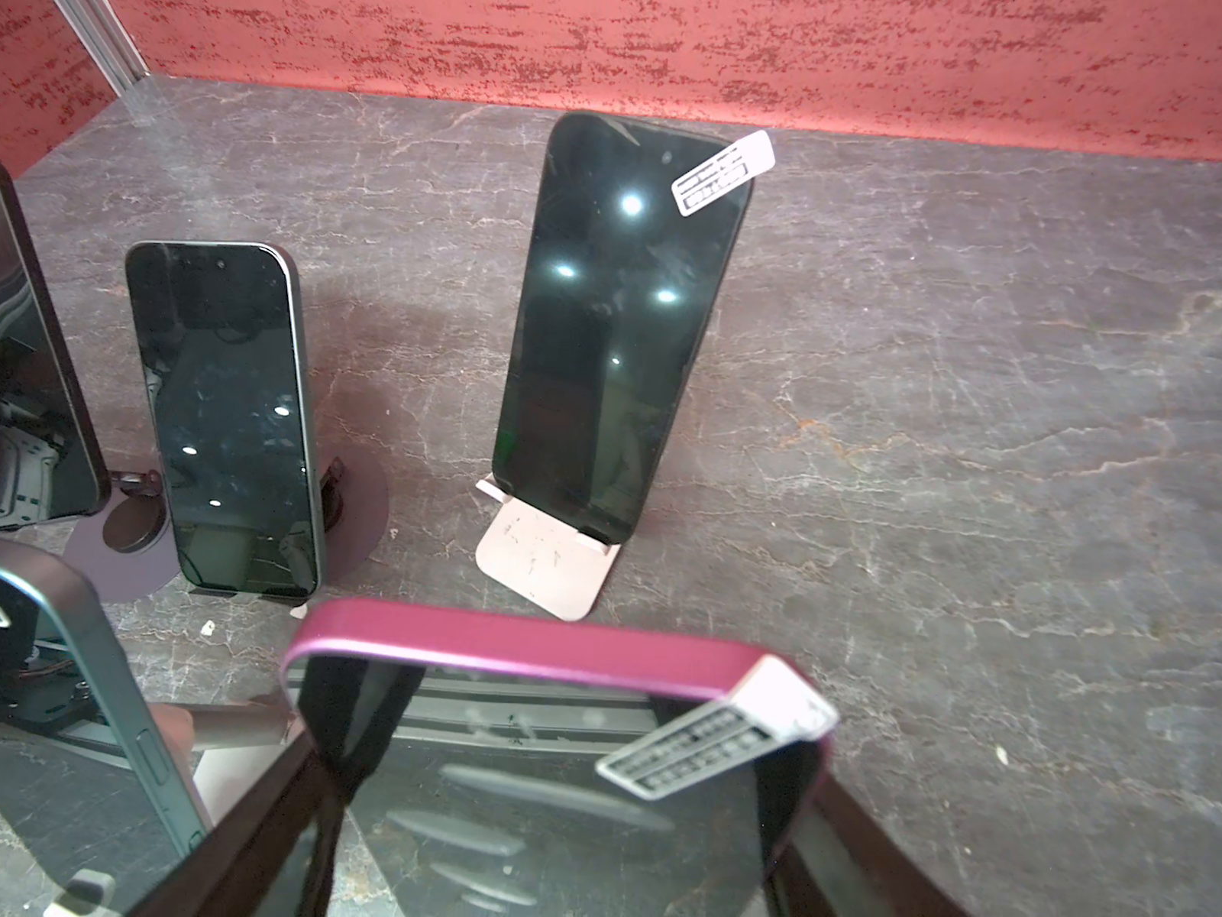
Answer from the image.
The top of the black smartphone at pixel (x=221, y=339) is 13.8 centimeters above the table.
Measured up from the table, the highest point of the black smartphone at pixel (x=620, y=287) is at 16.6 centimeters.
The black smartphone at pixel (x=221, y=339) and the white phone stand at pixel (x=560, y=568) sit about 18.0 centimeters from each other.
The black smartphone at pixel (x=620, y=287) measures 7.0 centimeters across.
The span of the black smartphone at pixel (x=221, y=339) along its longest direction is 14.3 centimeters.
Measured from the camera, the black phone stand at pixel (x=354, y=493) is 30.3 centimeters away.
